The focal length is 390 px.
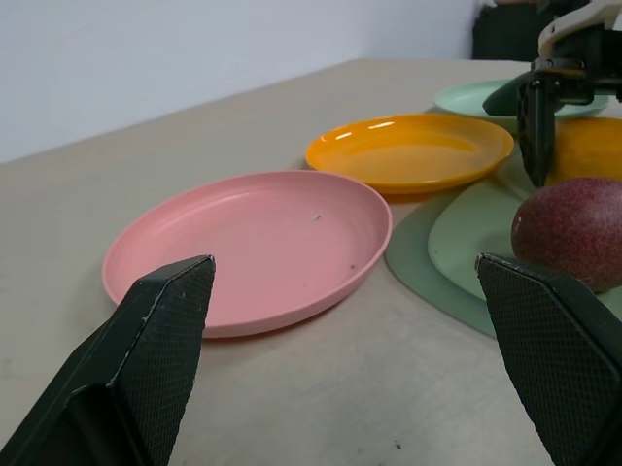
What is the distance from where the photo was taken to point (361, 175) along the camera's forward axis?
0.362 metres

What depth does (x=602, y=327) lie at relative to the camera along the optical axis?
63mm

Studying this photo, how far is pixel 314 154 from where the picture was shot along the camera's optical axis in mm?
387

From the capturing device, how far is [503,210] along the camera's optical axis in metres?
0.277

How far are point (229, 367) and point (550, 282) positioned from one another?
0.528ft

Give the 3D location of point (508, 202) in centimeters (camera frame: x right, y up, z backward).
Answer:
(14.8, 2.4, -28.5)

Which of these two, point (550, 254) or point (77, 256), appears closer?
point (550, 254)

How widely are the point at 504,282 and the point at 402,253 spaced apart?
0.163 m

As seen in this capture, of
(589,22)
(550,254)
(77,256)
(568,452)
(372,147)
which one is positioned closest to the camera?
(568,452)

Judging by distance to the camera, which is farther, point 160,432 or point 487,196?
point 487,196

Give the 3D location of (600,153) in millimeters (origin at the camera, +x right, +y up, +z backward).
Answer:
(183, 51, -239)

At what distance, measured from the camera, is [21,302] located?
266 mm

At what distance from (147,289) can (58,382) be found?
0.071 ft

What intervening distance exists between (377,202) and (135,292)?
0.713 ft

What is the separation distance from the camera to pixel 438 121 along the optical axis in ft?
1.408

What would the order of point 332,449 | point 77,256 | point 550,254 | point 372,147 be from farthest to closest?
point 372,147 > point 77,256 > point 550,254 > point 332,449

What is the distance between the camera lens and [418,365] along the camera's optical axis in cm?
18.2

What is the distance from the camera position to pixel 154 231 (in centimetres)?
30.9

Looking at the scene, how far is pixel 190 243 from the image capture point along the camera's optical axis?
0.963 feet

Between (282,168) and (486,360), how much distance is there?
291mm

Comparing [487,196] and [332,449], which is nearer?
[332,449]

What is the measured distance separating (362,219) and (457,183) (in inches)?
3.48

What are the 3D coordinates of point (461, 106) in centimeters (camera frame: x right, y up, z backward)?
(19.9, 17.2, -50.7)
